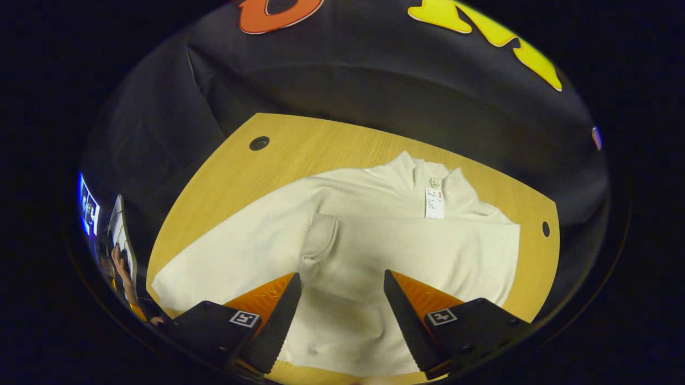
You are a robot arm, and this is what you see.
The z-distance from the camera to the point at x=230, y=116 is 570 millimeters.
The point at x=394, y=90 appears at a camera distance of 322 millimeters.
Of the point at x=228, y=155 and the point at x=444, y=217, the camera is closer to the point at x=444, y=217.
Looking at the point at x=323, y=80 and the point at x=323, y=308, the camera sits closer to the point at x=323, y=308.
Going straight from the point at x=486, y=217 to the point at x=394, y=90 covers 371 millimeters.
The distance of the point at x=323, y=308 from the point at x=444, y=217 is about 269 millimeters.
